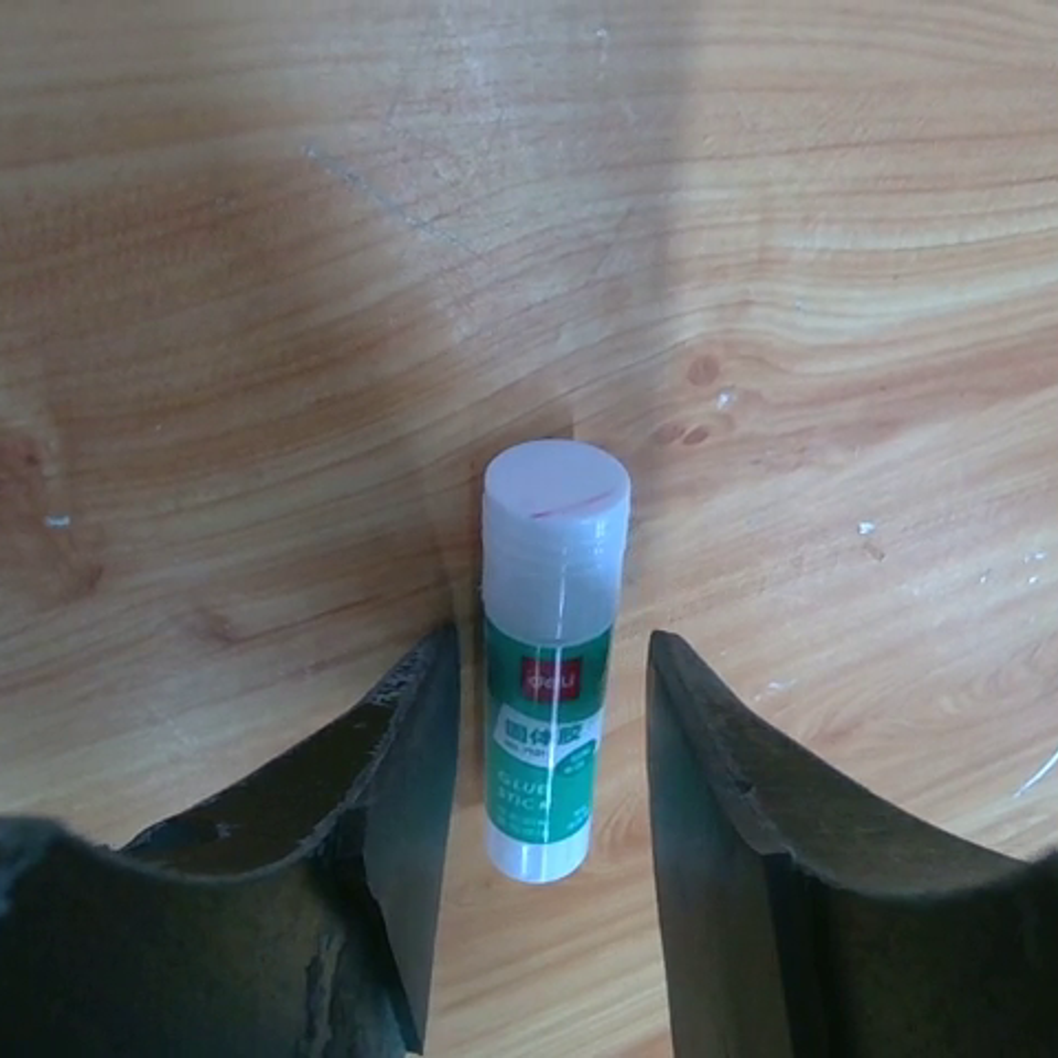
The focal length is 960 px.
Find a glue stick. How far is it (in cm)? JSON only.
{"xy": [554, 534], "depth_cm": 12.4}
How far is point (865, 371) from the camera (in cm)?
15.5
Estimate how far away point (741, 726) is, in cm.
10.4
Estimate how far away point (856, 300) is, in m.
0.145
